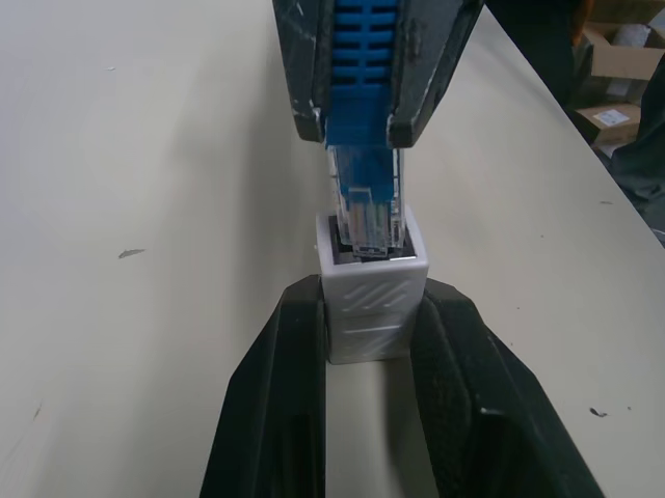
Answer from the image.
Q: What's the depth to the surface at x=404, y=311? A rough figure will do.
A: 9 cm
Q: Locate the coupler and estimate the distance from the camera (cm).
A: x=370, y=295, 8 cm
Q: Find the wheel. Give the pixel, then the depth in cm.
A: not visible
